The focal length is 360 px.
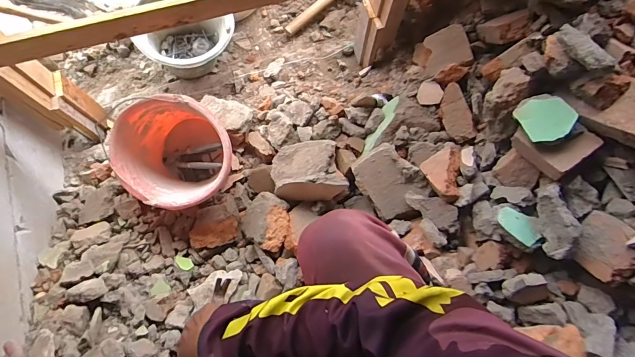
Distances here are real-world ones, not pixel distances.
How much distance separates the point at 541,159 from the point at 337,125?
18.28 inches

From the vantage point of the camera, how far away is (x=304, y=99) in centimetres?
99.9

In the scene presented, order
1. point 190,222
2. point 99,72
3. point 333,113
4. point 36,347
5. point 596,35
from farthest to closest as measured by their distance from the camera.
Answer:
point 99,72, point 333,113, point 190,222, point 596,35, point 36,347

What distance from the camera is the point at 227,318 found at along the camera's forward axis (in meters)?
0.429

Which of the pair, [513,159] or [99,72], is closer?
[513,159]

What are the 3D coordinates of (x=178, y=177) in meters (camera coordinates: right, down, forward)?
(-0.350, -0.003, 0.900)

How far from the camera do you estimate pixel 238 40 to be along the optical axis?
113.2 centimetres

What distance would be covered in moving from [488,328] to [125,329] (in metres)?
0.689

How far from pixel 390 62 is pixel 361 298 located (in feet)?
2.827

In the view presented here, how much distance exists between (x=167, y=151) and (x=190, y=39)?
37.6 cm

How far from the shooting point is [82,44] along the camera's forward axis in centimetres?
64.0

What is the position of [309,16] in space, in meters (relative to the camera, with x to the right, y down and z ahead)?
(-0.026, -0.517, 1.134)

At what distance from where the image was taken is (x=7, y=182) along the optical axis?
70.6 cm

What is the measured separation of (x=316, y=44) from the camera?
115.0 cm

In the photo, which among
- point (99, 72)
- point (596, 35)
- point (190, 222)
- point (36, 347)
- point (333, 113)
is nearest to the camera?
point (36, 347)

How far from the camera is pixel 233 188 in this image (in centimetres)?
91.8

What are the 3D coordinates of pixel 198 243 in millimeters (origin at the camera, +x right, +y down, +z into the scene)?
(-271, 148, 822)

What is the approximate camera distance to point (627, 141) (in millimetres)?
658

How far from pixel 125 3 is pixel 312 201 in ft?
3.036

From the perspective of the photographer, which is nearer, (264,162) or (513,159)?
(513,159)

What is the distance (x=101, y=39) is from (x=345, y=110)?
1.890 ft

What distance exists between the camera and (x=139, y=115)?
779mm

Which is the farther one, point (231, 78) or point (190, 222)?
point (231, 78)
